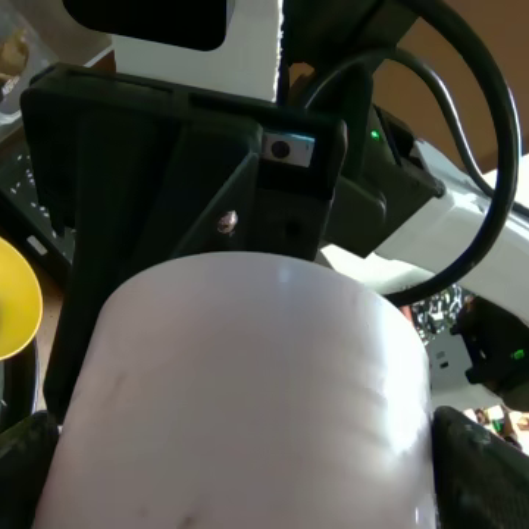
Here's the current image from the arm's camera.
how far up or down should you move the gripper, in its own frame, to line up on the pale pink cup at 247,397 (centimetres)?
up: 2.3
